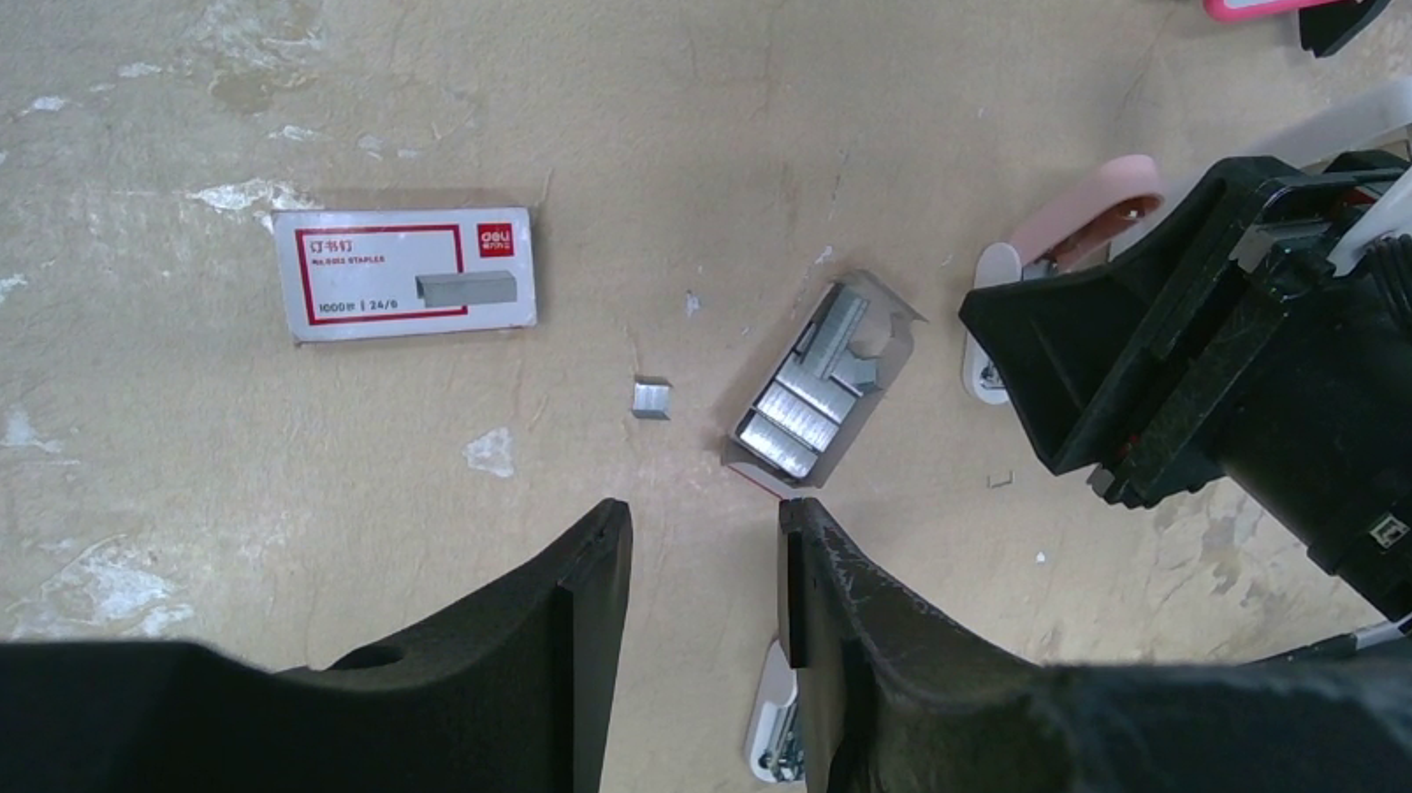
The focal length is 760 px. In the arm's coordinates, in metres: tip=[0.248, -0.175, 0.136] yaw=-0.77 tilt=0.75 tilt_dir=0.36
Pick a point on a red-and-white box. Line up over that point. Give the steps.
Red-and-white box: at (408, 273)
Going straight down, the gripper lands at: (597, 404)
Gap right in the image ~ -0.057 m
Gap up in the image ~ 0.045 m
Image right, in the arm's axes = (cos(yaw), sin(yaw)) = (cos(-0.77), sin(-0.77)) = (0.718, -0.696)
Image up, in the arm's axes = (-sin(yaw), cos(yaw)) = (0.696, 0.718)
Move = gap right * image right + gap up * image up = -0.057 * (0.718, -0.696) + 0.045 * (0.696, 0.718) = (-0.010, 0.072) m
Target = tip + move = (0.248, -0.175) + (-0.010, 0.072) = (0.238, -0.103) m
Length of the move = sqrt((-0.010)**2 + 0.072**2) = 0.073 m
Already lined up (within 0.02 m)? 0.073 >= 0.02, so no
